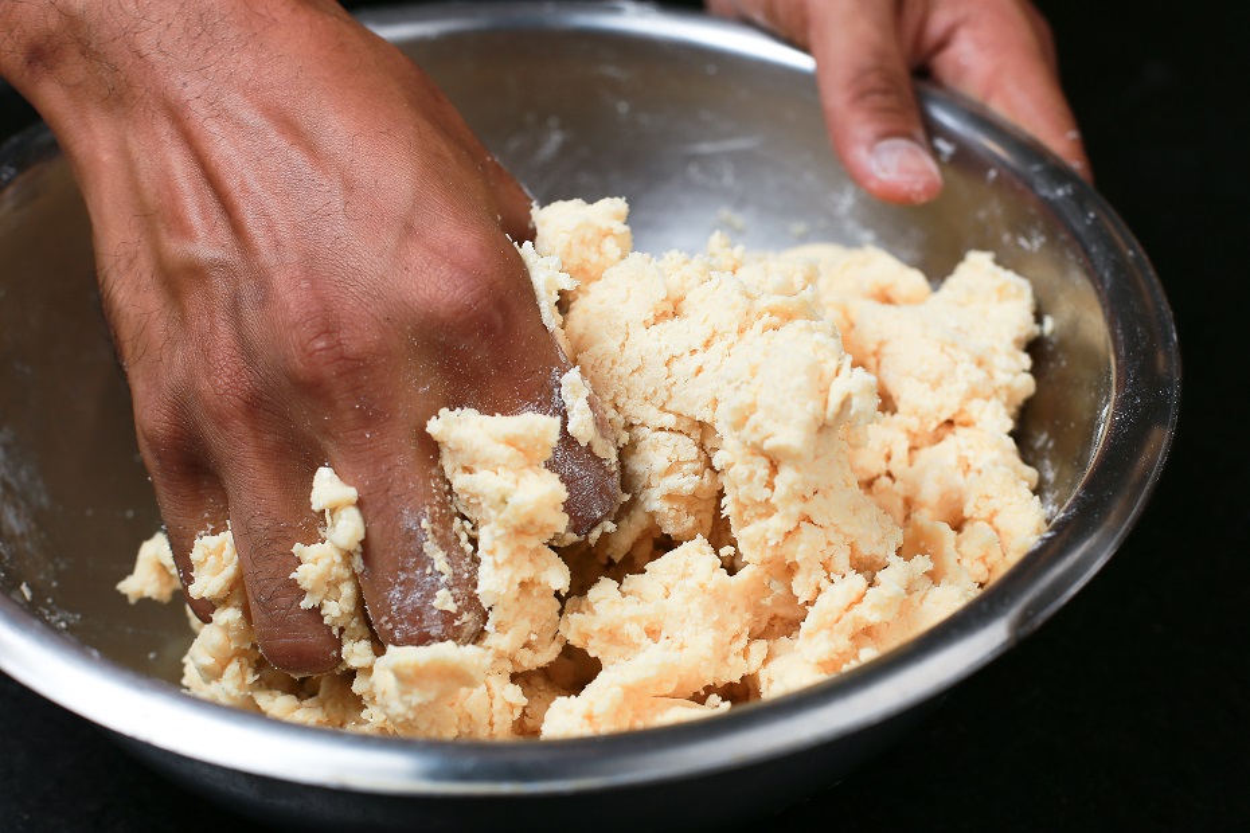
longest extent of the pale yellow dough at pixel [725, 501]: 20.5 cm
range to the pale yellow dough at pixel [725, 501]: 38.0 cm
